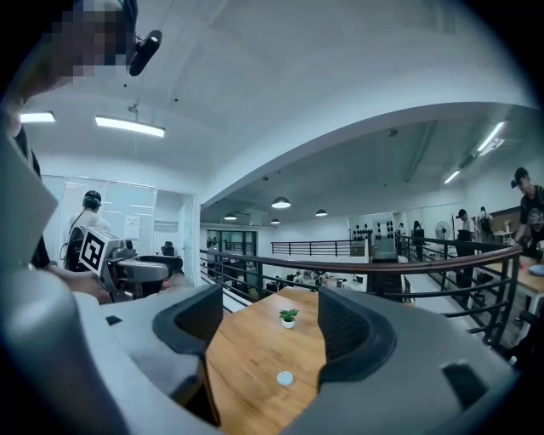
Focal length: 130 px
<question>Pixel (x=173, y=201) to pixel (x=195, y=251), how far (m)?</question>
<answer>3.164</answer>
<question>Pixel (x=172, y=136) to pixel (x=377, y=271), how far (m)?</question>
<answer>3.933</answer>
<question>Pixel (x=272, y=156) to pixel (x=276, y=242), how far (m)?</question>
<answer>6.924</answer>
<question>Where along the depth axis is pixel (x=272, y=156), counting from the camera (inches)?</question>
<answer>56.6</answer>
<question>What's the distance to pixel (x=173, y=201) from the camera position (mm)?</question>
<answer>4457</answer>
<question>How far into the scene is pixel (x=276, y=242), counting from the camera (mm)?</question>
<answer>8047</answer>
